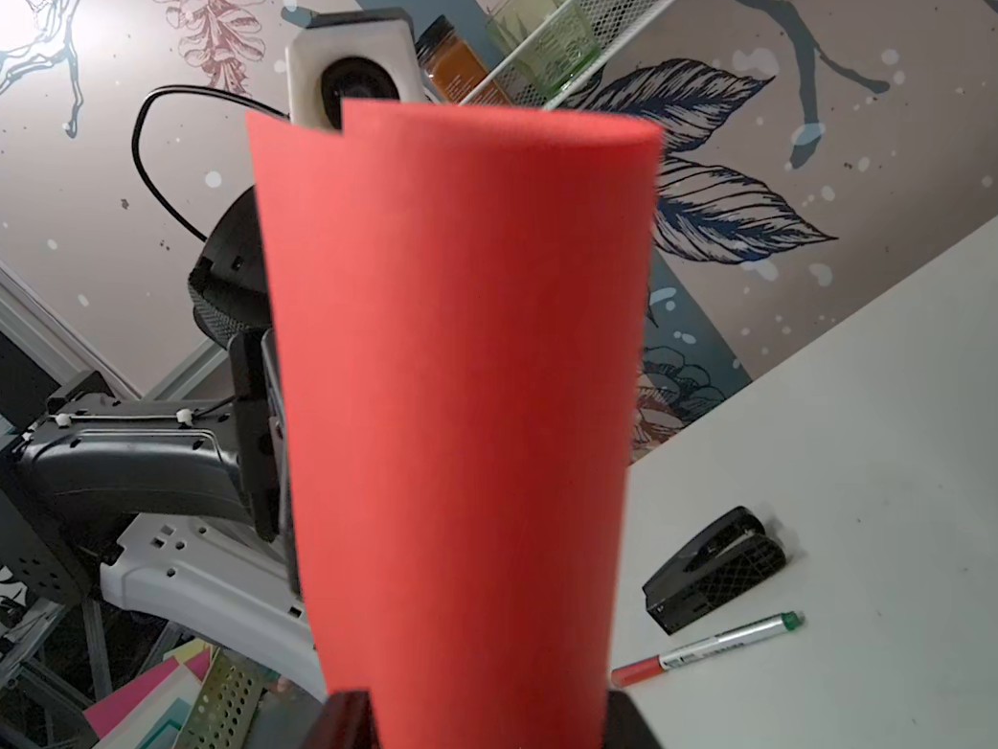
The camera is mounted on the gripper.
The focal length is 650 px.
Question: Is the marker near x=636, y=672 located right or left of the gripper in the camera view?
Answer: right

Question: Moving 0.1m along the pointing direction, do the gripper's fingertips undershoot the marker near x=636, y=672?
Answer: Yes

